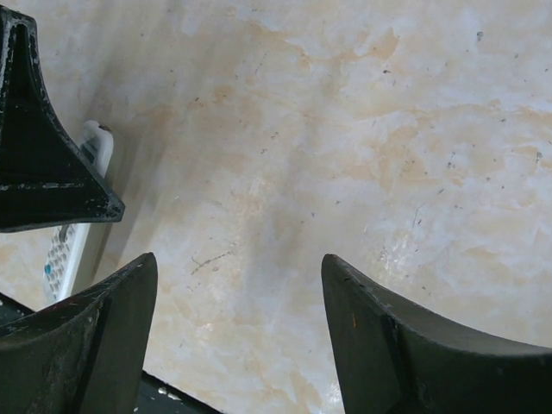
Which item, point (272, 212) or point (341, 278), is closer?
point (341, 278)

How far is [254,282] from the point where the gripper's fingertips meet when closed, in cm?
11.6

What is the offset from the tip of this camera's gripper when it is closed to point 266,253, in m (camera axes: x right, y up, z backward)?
(0.007, -0.010, -0.111)

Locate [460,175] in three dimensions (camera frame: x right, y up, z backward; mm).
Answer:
(117, 20, -247)

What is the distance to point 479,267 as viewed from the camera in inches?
9.70

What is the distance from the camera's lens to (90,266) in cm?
25.1

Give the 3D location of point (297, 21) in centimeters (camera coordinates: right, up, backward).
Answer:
(1.5, 12.6, -25.5)

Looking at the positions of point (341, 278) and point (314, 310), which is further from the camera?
point (314, 310)

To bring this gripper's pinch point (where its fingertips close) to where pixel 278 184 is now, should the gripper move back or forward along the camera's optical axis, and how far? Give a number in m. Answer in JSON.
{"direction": "forward", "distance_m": 0.109}

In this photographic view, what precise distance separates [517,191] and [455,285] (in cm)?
7.0

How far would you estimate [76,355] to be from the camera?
0.073 metres

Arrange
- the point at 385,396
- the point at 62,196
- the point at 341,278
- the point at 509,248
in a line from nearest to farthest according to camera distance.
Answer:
the point at 385,396 → the point at 341,278 → the point at 62,196 → the point at 509,248

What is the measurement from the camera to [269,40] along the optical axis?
0.843ft

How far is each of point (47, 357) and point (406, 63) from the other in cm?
25.5

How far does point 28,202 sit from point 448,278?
0.831ft

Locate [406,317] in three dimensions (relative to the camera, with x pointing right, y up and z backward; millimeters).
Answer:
(30, -25, -87)

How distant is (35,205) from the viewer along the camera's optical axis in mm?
189

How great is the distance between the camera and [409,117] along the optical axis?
0.818 ft

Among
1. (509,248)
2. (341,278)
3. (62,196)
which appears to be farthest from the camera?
(509,248)

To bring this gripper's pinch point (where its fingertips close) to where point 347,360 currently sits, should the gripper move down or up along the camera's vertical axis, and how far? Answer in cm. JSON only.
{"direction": "down", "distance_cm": 2.5}

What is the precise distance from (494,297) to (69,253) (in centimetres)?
27.5

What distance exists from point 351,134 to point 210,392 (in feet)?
0.676

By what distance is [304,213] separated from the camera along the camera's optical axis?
0.256 meters

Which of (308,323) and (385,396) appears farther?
(308,323)

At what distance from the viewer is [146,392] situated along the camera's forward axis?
0.267m

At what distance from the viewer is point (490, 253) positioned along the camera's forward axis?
0.246 m

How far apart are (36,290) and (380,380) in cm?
28.4
